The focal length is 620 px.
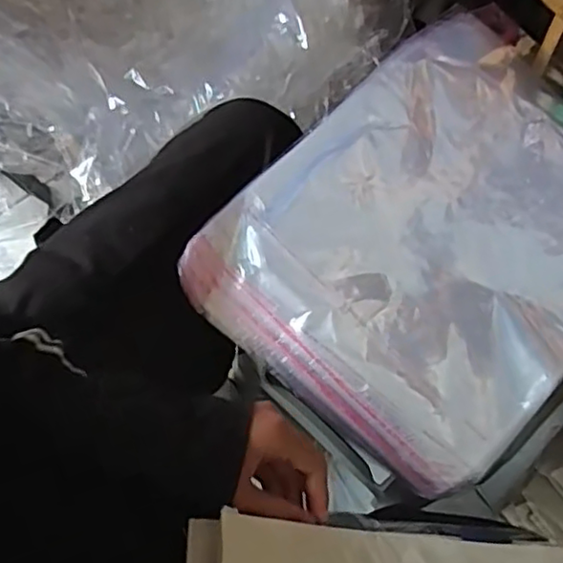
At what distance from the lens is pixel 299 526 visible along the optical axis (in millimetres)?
387

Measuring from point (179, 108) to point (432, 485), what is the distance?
455mm

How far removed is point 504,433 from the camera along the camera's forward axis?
44.8cm

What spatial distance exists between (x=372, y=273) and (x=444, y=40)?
233 millimetres

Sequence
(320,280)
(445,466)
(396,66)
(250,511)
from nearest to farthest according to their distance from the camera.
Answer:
(250,511) → (445,466) → (320,280) → (396,66)

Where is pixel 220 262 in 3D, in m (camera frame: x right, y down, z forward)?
(-0.048, -0.014, 0.499)

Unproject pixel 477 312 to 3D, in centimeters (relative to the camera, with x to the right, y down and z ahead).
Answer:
(15.4, 2.5, 48.4)

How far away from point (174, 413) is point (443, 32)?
41.2 cm

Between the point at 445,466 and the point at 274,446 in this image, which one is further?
the point at 445,466

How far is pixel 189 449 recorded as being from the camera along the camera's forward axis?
1.305ft

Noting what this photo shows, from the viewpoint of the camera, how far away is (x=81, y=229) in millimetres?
481

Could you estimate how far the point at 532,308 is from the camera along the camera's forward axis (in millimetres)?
481

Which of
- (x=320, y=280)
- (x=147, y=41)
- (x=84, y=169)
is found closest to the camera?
(x=320, y=280)

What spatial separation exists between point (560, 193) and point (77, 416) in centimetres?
41.4

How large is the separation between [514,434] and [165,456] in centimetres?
25.4

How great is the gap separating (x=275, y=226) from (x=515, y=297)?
20.0 cm

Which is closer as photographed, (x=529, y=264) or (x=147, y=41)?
(x=529, y=264)

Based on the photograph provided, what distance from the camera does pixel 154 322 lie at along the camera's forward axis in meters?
0.432

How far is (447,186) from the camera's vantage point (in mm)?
525

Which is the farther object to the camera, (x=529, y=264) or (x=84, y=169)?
(x=84, y=169)

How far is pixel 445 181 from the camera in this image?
526 mm

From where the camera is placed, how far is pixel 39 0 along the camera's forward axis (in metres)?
0.748

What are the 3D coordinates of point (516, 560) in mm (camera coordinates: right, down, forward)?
(165, 196, 413)
